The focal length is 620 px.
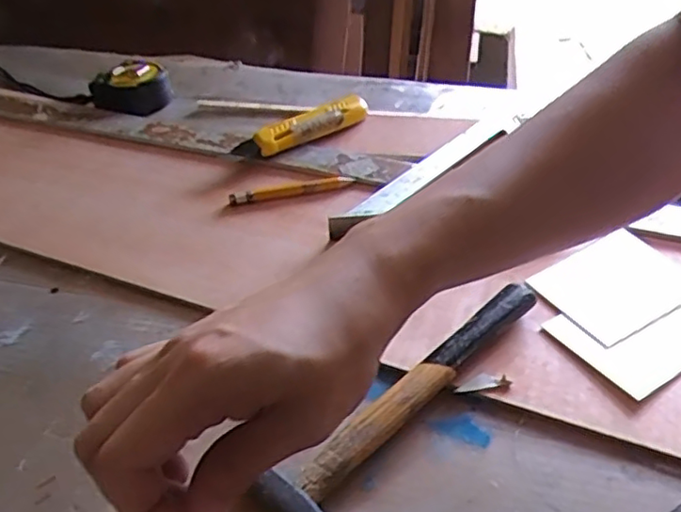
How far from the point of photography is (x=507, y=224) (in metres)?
0.288

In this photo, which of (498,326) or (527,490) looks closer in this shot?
(527,490)

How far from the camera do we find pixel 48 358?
0.385 m

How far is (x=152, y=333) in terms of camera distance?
39.4 centimetres

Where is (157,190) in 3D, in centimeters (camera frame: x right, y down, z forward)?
(-15.1, -5.4, 50.8)

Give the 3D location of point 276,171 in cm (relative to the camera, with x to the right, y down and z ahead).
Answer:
(-5.4, -7.0, 51.7)

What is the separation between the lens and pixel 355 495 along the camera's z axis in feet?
1.016

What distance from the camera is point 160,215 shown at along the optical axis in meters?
0.488

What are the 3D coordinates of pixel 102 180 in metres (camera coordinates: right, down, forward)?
(-0.201, -0.064, 0.521)

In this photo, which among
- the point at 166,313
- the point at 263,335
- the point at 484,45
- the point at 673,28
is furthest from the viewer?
the point at 484,45

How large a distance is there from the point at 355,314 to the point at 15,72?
660 millimetres

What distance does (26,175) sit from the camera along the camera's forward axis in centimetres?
52.2

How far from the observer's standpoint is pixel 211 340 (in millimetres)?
222

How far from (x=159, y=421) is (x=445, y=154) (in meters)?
0.386

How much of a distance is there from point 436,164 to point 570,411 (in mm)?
242

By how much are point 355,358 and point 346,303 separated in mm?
22

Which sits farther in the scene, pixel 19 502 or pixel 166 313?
pixel 166 313

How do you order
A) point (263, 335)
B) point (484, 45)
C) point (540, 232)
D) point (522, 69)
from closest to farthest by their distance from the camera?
point (263, 335) → point (540, 232) → point (484, 45) → point (522, 69)

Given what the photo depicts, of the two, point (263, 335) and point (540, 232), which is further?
point (540, 232)

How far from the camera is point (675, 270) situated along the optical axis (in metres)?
0.432

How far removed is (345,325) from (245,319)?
38mm

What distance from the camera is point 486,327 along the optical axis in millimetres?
370

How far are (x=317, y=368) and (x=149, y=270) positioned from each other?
244mm
